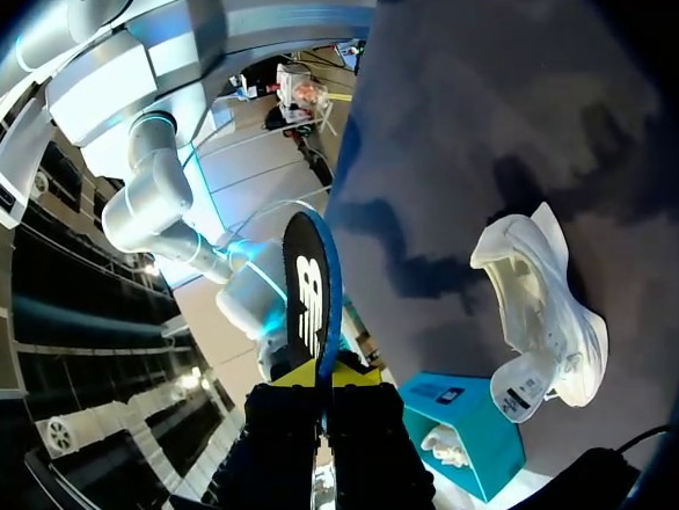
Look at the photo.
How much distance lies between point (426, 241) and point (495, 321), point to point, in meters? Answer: About 0.201m.
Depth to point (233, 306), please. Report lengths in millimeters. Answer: About 366mm.
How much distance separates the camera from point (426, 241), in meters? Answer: About 0.456m.
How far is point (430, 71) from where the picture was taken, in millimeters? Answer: About 261mm.
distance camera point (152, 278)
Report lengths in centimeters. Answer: About 539.9cm.
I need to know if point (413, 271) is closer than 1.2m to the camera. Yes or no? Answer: Yes.
